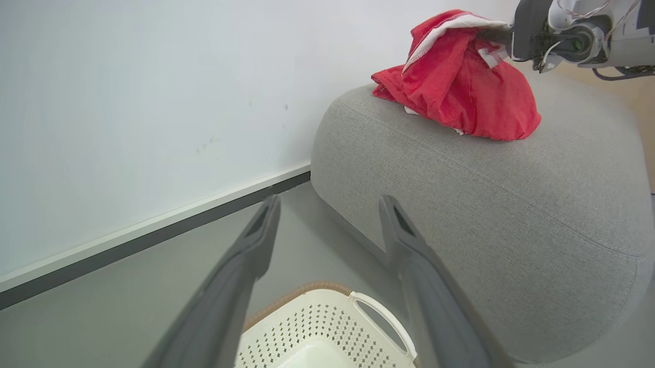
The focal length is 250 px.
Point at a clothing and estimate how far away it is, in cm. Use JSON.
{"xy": [460, 96], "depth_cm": 34.9}
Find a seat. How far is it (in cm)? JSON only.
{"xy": [486, 204], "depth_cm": 32.6}
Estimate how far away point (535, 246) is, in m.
0.30
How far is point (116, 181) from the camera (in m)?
0.42
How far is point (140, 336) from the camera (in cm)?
39.7
